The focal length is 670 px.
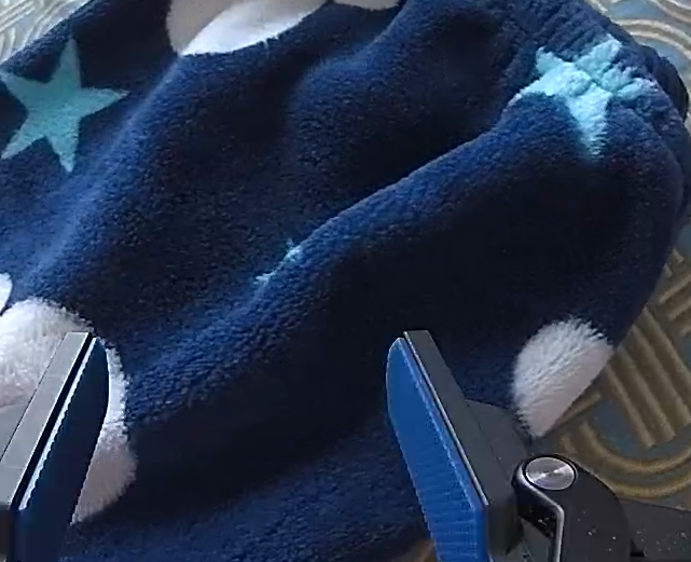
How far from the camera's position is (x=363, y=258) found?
6.54 inches

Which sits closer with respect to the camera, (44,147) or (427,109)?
(427,109)

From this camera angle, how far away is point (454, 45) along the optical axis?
195 millimetres

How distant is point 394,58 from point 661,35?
12.0cm

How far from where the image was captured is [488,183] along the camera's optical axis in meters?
0.159

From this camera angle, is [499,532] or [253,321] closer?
[499,532]

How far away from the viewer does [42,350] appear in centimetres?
17.5

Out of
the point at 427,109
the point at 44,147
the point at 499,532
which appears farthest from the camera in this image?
the point at 44,147

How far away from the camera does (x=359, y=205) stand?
0.563 feet

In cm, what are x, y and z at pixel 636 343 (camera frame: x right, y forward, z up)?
(8.9, 19.1, -2.1)

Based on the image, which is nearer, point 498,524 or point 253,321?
point 498,524

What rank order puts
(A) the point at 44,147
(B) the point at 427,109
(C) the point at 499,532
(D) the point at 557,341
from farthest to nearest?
(A) the point at 44,147 > (B) the point at 427,109 > (D) the point at 557,341 > (C) the point at 499,532

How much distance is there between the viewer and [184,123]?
0.661 feet

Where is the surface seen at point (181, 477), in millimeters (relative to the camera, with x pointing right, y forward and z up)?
(-41, 167, -52)

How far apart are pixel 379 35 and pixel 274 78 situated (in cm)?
3.8

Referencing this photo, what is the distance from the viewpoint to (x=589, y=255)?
15.7cm

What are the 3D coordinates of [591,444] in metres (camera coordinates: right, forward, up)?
(0.072, 0.182, -0.049)

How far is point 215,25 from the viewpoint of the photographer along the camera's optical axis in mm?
224

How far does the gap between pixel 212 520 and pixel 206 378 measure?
0.038m

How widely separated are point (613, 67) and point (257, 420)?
0.133 meters

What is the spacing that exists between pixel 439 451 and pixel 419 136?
0.383ft

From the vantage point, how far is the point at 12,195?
0.225m

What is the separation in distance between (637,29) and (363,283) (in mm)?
163
